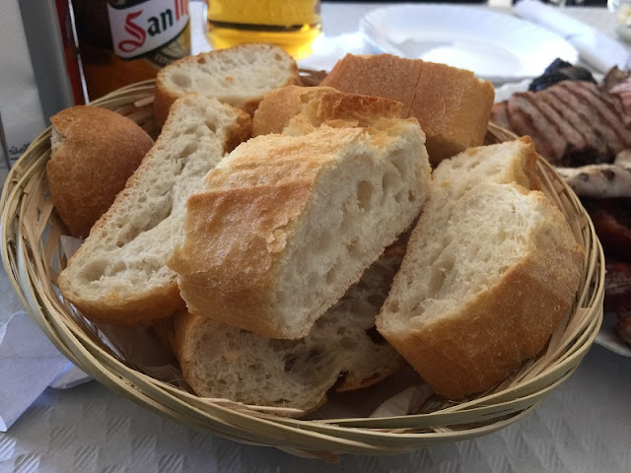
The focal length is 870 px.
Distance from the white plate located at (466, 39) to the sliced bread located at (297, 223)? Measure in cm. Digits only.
42.2

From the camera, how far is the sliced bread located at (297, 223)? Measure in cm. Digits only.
30.5

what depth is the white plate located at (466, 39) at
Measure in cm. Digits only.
67.9

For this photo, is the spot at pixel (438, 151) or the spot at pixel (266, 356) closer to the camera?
spot at pixel (266, 356)

